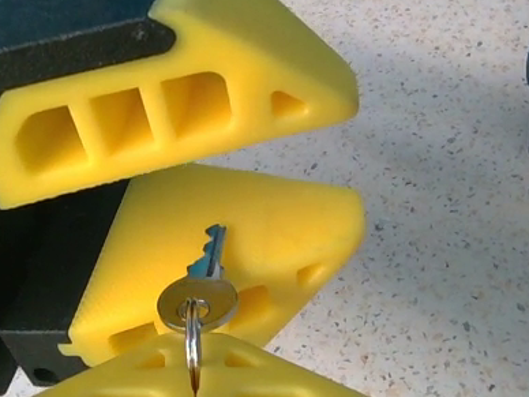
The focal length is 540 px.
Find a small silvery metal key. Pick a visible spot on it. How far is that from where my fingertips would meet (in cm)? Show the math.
Where the fingertips would meet: pixel (196, 363), depth: about 9.3 cm
Small silvery metal key: pixel (201, 302), depth: about 9.8 cm
Ahead = object depth - fingertip depth = 9.8 - 9.3 = 0.5 cm
Right of the fingertips: about 0.1 cm
Down from the fingertips: about -1.0 cm
Total distance = sqrt(ahead^2 + right^2 + down^2) = sqrt(0.5^2 + 0.1^2 + (-1.0)^2) = 1.1 cm
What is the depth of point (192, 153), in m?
0.086
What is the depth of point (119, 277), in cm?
11.1
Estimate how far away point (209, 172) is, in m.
0.129
